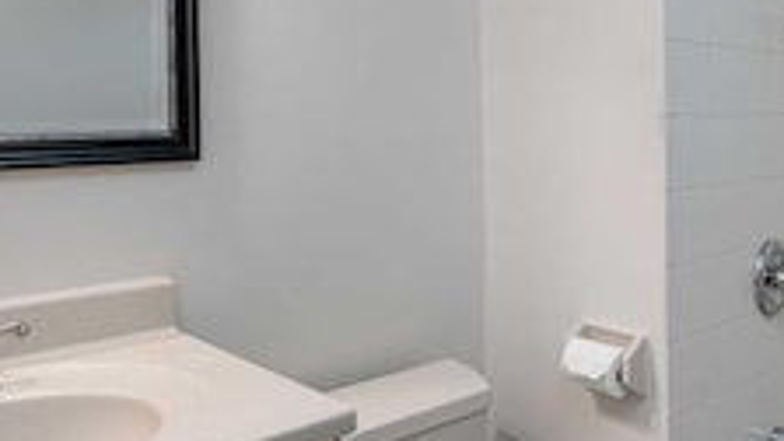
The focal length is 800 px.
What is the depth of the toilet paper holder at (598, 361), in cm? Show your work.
Edge pixels: (560, 361), (644, 361)
True span ≈ 16.8 cm
Apparent span = 644 - 560 = 84 px
Depth = focal length · true span / apparent span = 800 · 16.8 / 84 = 160.0 cm
